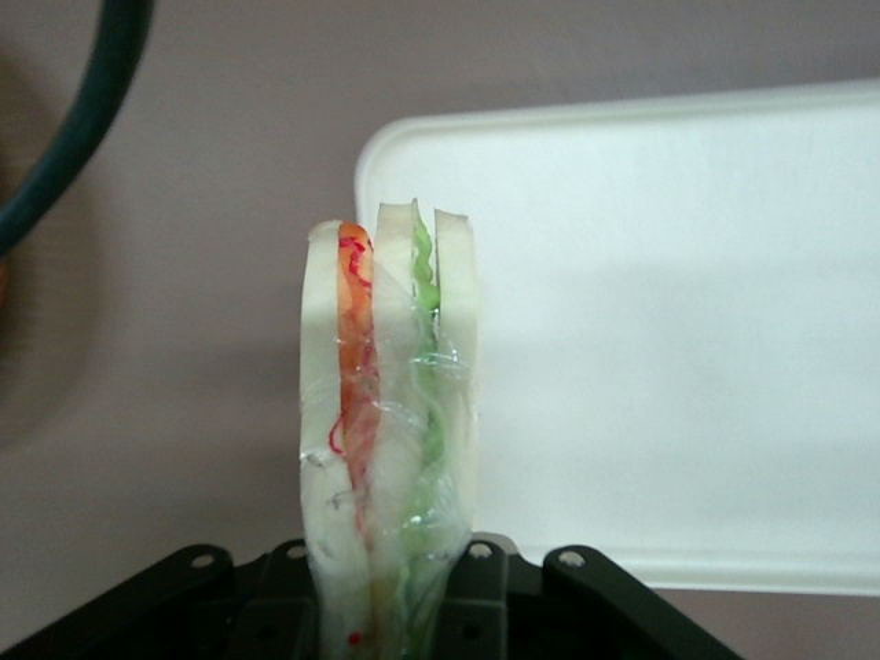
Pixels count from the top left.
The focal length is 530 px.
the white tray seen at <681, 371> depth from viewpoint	29 cm
